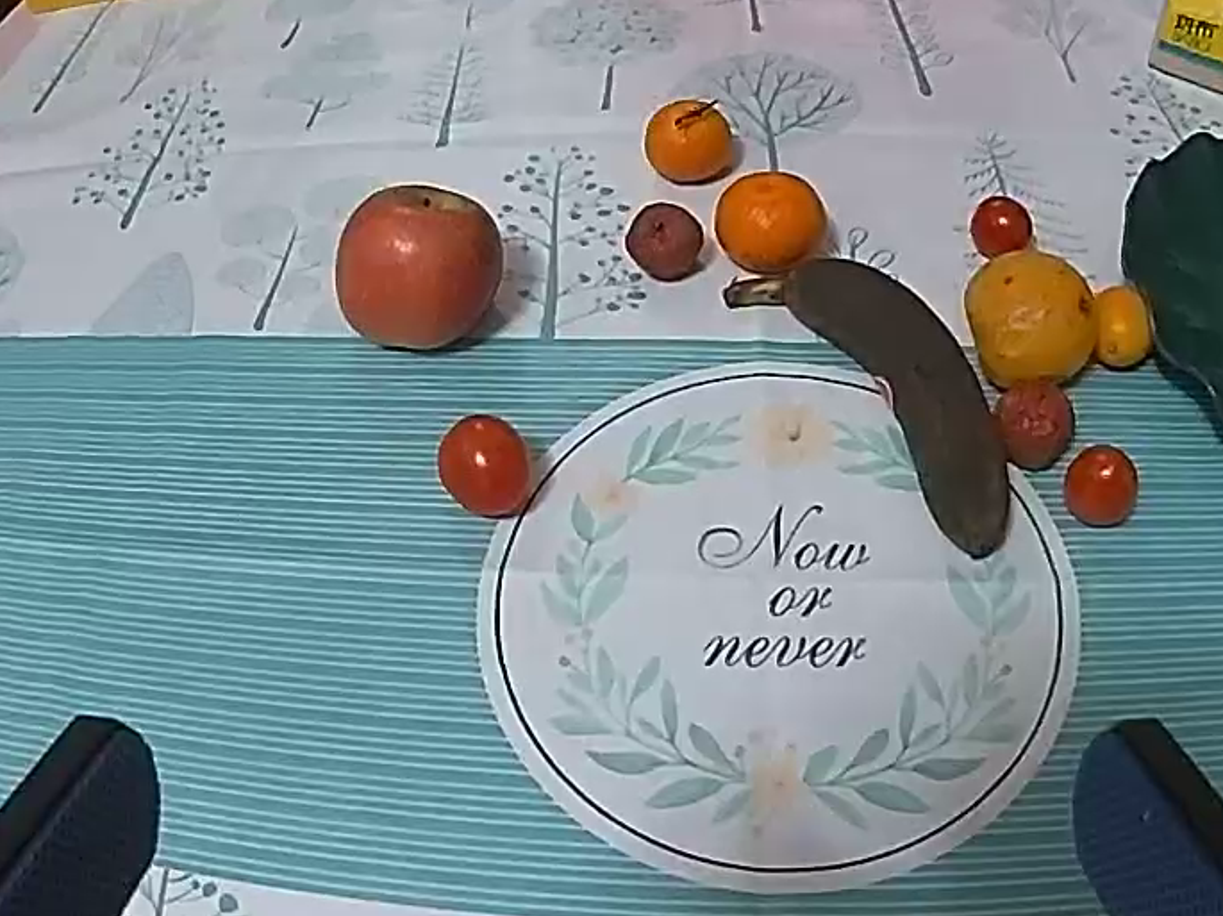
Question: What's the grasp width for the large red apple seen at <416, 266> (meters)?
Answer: 0.064 meters

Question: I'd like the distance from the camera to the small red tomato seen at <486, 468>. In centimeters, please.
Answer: 37.7 centimeters

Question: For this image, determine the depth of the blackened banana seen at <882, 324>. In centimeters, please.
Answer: 40.3 centimeters

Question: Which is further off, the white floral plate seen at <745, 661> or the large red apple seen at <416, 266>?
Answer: the large red apple

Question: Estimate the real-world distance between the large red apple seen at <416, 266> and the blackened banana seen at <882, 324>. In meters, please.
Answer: 0.177 meters

